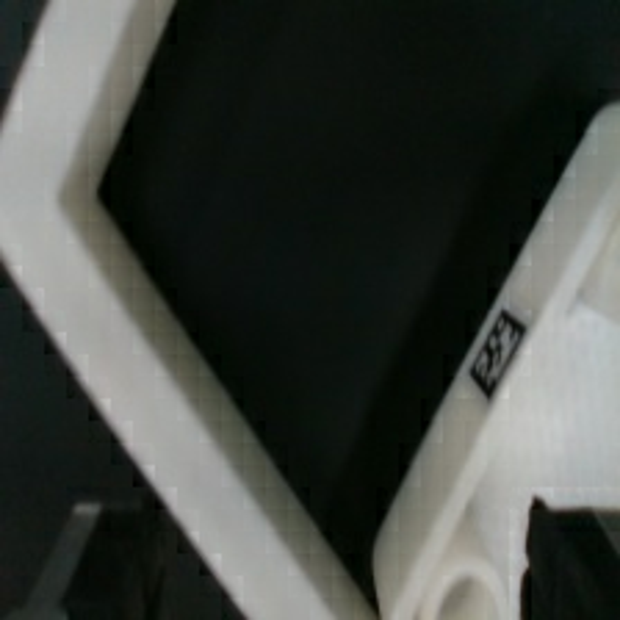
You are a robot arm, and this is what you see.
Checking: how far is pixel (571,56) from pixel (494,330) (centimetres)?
6.9 centimeters
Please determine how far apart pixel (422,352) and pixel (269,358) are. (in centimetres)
6.4 centimeters
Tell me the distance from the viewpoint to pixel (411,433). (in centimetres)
18.8 centimeters
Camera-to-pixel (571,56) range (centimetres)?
17.6 centimeters
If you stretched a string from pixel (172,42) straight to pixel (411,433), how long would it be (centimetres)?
13.2 centimeters
